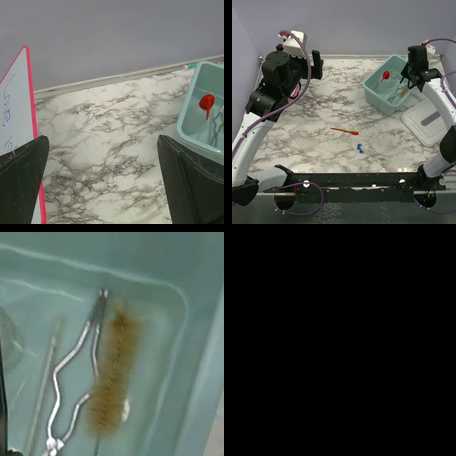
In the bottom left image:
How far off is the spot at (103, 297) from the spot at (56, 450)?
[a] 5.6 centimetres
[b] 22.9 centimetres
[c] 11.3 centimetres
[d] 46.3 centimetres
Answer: c
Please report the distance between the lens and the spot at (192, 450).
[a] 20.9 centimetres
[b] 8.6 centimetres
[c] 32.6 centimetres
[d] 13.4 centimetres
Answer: a
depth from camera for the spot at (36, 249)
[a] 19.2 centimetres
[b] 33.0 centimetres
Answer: b
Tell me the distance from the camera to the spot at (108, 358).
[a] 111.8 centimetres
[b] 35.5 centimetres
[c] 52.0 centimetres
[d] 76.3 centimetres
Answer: b
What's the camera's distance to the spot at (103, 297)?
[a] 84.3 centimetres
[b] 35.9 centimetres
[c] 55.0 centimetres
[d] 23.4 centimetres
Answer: b
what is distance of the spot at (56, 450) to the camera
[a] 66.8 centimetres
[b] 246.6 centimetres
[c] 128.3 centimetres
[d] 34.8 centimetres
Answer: d
